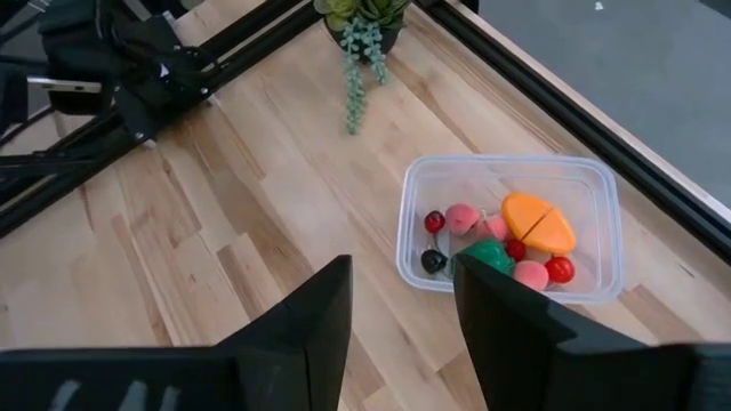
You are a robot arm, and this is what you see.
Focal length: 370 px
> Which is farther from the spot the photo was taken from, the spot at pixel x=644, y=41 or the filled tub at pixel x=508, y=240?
The spot at pixel x=644, y=41
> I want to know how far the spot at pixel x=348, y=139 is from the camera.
~46.5cm
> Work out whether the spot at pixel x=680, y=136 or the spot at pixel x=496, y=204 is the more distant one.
The spot at pixel x=680, y=136
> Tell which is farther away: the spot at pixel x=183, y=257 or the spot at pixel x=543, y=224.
The spot at pixel x=183, y=257
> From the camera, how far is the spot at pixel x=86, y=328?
~43.6cm
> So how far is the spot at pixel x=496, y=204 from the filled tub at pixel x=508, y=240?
~5.0cm
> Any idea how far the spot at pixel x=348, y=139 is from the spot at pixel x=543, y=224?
~24.4cm
